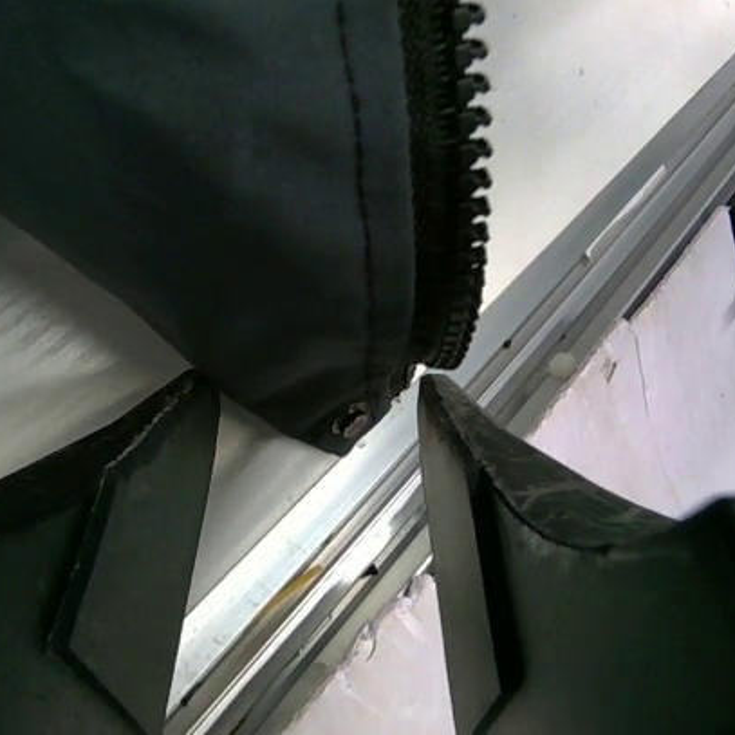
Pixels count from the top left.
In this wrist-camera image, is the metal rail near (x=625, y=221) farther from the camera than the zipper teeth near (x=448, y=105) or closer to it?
farther
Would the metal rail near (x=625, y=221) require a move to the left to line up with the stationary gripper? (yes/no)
yes
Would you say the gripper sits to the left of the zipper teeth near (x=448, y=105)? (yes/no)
yes
